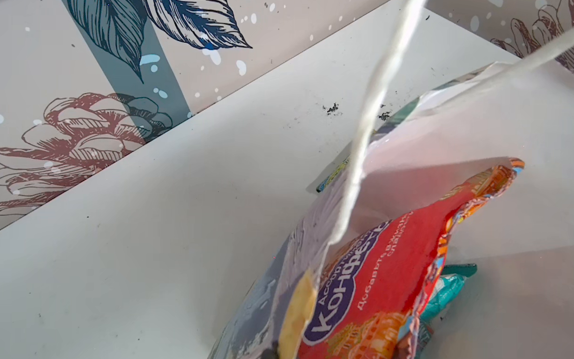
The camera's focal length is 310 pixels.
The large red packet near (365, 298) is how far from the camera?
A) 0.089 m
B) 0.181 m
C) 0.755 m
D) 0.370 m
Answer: B)
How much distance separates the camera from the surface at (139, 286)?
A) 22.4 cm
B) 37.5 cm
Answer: B)
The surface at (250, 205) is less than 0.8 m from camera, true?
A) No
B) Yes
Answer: B)
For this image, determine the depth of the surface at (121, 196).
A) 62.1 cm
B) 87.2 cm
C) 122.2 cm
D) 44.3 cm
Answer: D)
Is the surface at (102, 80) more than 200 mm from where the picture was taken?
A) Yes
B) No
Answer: A)
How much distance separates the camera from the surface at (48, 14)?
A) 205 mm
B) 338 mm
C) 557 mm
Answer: B)
